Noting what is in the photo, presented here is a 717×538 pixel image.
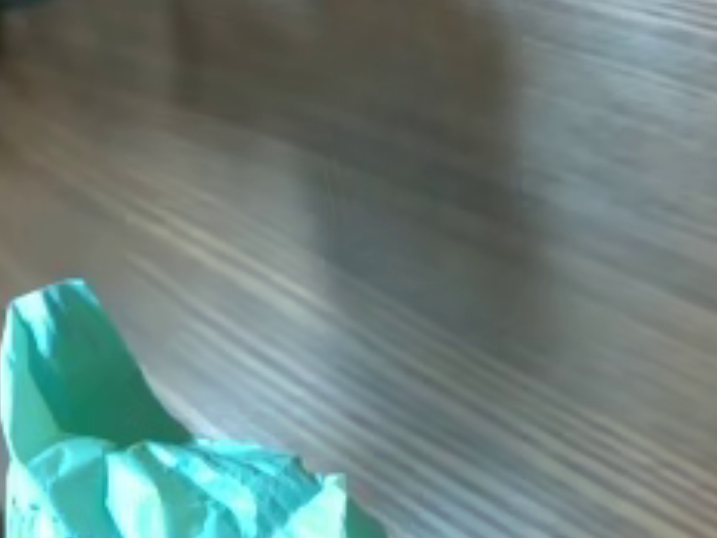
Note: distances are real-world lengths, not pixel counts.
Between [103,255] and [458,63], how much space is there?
21.0 centimetres

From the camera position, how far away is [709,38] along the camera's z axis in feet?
1.088

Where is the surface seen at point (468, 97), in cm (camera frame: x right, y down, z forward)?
(4.0, -6.2, 38.1)

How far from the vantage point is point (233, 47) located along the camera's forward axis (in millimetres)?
447

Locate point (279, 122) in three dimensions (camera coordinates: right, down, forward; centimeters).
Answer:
(-3.4, -6.1, 43.2)

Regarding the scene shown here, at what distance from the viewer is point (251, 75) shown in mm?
441

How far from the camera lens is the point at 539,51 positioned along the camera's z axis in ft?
1.198

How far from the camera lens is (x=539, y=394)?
361 millimetres

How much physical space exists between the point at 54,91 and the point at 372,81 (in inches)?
7.75

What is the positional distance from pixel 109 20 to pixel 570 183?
0.254 metres

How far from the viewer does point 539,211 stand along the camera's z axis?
1.192 feet

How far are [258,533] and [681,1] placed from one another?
293mm

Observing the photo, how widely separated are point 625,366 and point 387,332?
9.7 centimetres

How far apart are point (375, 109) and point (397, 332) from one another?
88 millimetres

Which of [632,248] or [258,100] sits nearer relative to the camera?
[632,248]

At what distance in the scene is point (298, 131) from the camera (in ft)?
1.397

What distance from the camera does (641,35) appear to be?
34.4cm

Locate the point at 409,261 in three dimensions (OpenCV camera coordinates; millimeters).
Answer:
(19, -2, 394)

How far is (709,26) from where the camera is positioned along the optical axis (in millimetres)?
332
